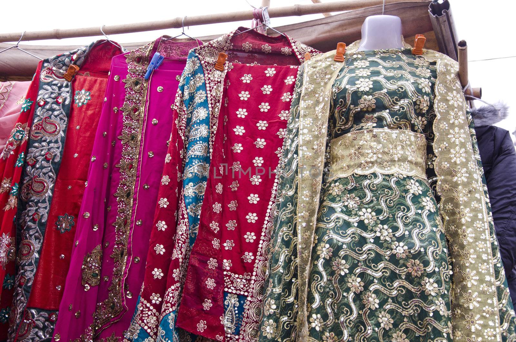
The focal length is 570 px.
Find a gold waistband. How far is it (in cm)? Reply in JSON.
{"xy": [378, 153], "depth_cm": 187.3}
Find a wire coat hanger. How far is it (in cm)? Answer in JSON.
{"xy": [262, 24], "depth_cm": 231.0}
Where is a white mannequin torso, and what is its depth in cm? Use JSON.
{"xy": [381, 33], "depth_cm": 211.1}
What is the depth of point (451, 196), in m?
1.86
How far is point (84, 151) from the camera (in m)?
2.28
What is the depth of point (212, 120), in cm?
214.2
